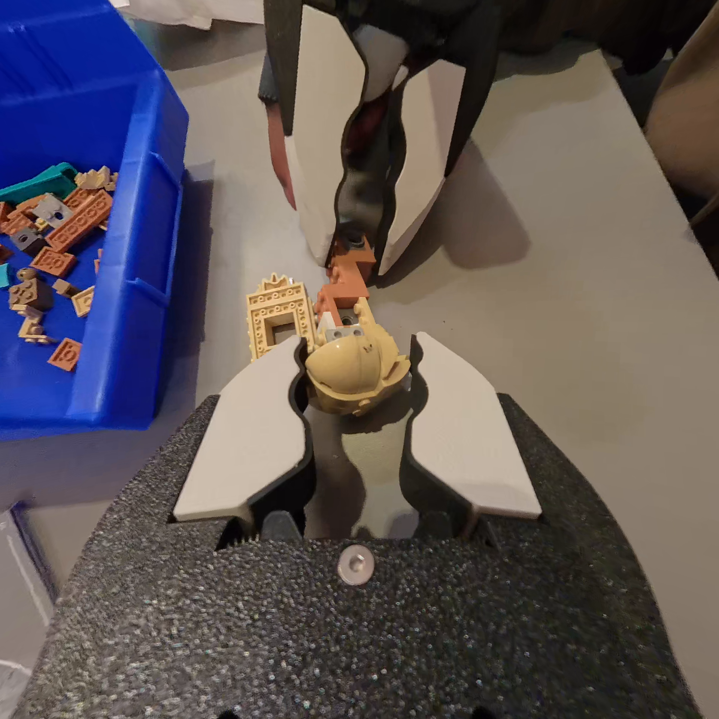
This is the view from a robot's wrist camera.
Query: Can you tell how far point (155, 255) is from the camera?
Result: 15.0 cm.
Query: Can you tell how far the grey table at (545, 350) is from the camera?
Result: 15.6 cm.
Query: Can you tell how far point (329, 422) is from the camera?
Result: 15.4 cm.
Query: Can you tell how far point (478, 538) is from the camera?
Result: 6.3 cm.
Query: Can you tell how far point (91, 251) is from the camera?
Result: 20.0 cm.
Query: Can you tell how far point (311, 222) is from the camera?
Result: 14.4 cm.
